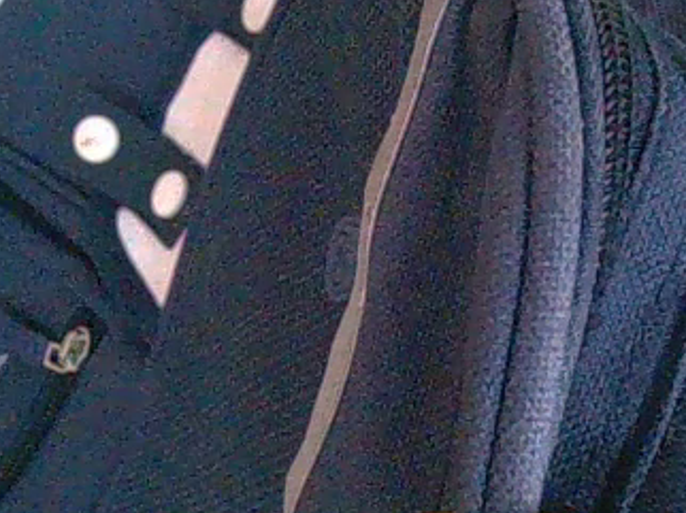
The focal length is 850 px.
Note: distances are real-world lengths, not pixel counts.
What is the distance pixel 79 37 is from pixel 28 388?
0.370 ft

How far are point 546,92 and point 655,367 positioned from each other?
3.7cm

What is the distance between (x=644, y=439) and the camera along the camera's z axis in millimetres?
94

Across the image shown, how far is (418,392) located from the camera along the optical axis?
10.5 cm

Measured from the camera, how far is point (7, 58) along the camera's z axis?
29.3 centimetres

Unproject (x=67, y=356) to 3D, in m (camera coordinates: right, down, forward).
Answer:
(-0.079, 0.029, 0.257)

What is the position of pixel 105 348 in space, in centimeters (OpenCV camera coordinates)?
(-6.8, 2.7, 25.5)

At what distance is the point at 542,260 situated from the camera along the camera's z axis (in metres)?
0.078

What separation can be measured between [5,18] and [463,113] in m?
0.240

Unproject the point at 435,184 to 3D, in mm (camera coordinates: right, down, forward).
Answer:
(12, -9, 108)

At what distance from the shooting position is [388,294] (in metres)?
0.112

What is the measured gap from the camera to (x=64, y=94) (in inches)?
11.04

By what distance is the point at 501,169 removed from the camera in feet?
0.270

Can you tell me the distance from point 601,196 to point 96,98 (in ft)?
0.721

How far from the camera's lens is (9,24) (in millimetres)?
297

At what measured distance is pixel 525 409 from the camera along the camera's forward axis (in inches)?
2.92

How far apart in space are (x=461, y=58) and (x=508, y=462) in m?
0.054
